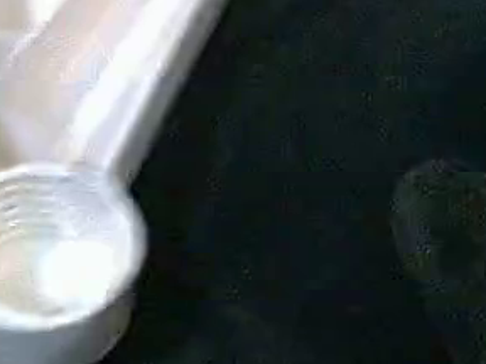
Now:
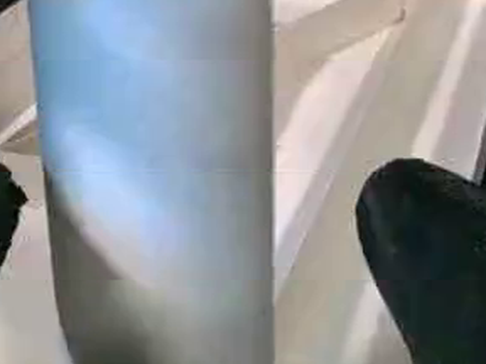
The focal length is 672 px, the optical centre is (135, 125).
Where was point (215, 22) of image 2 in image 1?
out of view
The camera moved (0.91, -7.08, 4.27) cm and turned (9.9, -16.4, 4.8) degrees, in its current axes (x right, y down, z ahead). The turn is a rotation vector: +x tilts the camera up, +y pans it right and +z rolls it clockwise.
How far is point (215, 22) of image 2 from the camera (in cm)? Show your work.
Match in image 1: out of view, so can't triangulate
Depth by eye ~ 9.0 cm
